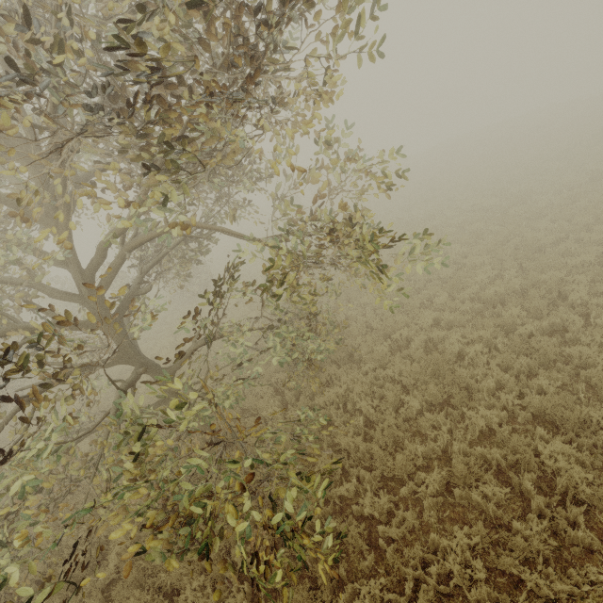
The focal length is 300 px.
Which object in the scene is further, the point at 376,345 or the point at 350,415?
the point at 376,345

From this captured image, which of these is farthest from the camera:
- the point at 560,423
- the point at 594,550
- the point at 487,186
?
the point at 487,186

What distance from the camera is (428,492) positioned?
5156mm

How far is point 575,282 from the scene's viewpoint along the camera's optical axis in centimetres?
864

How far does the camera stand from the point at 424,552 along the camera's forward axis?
486 cm

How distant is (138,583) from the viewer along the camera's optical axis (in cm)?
580

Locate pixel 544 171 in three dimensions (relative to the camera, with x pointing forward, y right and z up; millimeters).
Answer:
(17078, 13743, 7338)

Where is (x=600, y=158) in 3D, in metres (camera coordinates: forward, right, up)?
(16.50, 16.37, 7.81)

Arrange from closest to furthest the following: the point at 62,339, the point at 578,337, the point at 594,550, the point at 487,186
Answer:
the point at 62,339 → the point at 594,550 → the point at 578,337 → the point at 487,186

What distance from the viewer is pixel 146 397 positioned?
1104 cm

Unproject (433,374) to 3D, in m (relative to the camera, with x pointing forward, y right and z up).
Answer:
(7.66, 3.36, -1.86)

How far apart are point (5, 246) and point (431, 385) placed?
29.1 ft

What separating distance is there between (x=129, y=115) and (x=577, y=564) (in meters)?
7.65

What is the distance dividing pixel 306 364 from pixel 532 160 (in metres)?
22.4

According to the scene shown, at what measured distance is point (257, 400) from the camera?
912cm

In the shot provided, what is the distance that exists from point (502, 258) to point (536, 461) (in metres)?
8.23

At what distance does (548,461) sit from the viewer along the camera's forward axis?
5.13 m

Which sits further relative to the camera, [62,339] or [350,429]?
[350,429]

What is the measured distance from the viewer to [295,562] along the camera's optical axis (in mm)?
5434

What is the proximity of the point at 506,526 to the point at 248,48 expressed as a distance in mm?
7315

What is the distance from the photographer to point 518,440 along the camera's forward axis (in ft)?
17.8
